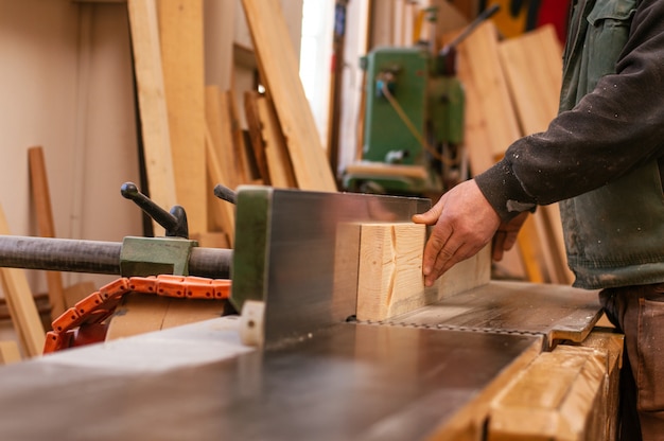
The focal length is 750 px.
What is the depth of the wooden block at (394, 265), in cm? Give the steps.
Endpoints: (394, 223), (394, 316)
True span ≈ 16.3 cm
Apparent span = 316 − 223 = 93 px
Distance = focal length × true span / apparent span = 750 × 16.3 / 93 = 131.5 cm
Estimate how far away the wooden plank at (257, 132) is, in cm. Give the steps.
Endpoints: (256, 92), (264, 184)
True span ≈ 38.0 cm
Apparent span = √((264 − 256)² + (184 − 92)²) = 92 px
Distance = focal length × true span / apparent span = 750 × 38.0 / 92 = 309.8 cm
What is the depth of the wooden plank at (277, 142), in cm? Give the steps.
Endpoints: (261, 96), (284, 187)
True span ≈ 38.0 cm
Apparent span = √((284 − 261)² + (187 − 96)²) = 94 px
Distance = focal length × true span / apparent span = 750 × 38.0 / 94 = 303.2 cm
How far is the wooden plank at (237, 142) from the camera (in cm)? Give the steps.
Endpoints: (231, 90), (242, 183)
True span ≈ 39.5 cm
Apparent span = √((242 − 231)² + (183 − 90)²) = 94 px
Distance = focal length × true span / apparent span = 750 × 39.5 / 94 = 315.2 cm
